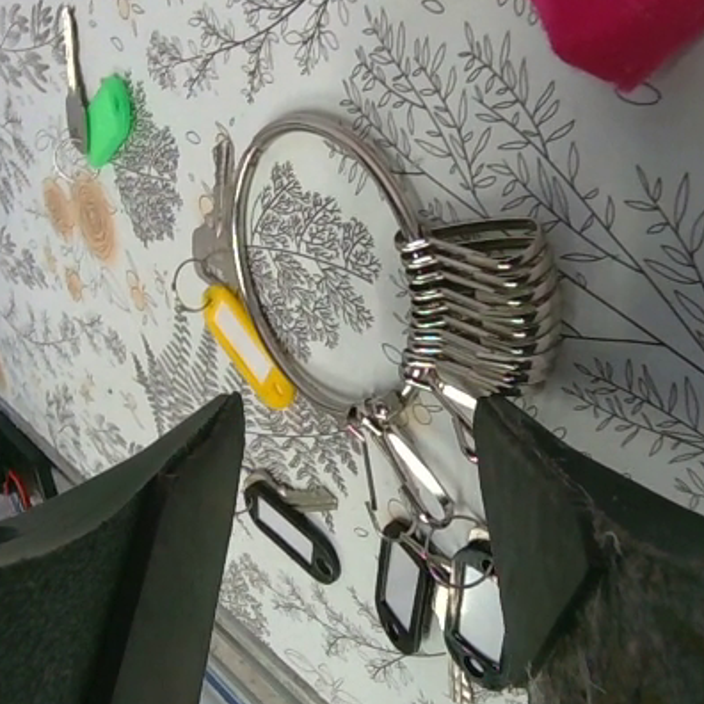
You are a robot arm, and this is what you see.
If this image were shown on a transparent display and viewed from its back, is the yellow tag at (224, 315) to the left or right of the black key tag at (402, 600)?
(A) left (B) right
(B) right
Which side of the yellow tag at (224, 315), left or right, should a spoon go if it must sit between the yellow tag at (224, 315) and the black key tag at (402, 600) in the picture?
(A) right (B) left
(A) right
